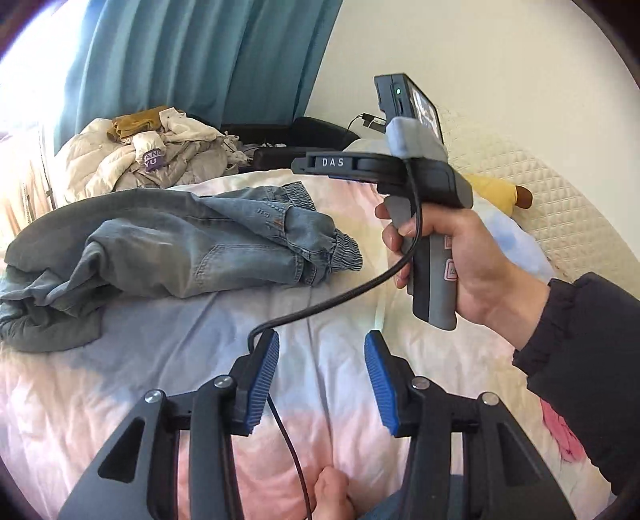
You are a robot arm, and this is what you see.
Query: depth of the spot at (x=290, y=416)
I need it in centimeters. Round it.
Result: 26 centimeters
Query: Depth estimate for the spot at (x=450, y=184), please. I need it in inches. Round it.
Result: 6 inches
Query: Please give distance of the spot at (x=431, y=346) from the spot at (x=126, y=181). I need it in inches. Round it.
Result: 44 inches
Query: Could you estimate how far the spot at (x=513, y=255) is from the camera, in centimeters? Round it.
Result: 52 centimeters
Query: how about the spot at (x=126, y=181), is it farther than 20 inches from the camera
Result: yes
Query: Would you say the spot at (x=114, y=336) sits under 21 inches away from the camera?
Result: yes
